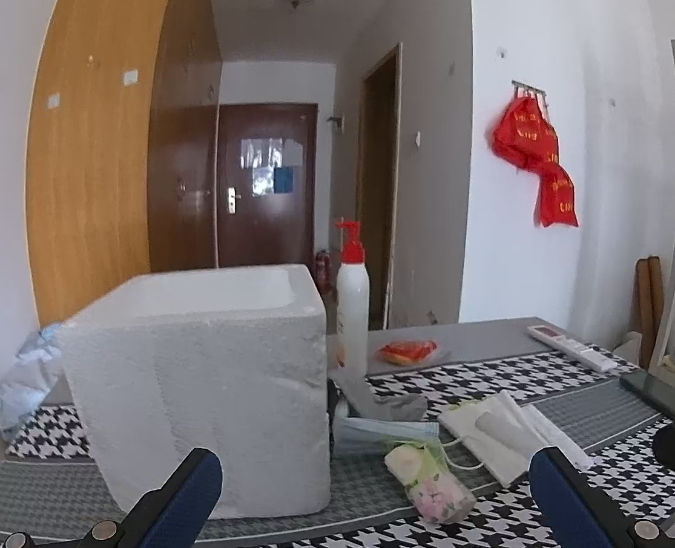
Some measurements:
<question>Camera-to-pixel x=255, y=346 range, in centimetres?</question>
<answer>21 cm</answer>
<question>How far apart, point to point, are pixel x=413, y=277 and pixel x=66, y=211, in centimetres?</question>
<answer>174 cm</answer>
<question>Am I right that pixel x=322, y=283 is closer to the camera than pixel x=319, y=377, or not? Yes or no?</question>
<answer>no</answer>
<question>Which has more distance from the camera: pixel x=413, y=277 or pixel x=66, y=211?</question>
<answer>pixel x=413, y=277</answer>
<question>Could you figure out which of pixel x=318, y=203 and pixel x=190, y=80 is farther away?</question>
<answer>pixel x=318, y=203</answer>
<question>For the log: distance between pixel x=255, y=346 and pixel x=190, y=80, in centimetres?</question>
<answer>231 cm</answer>
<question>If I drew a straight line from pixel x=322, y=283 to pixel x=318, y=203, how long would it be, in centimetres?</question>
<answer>86 cm</answer>
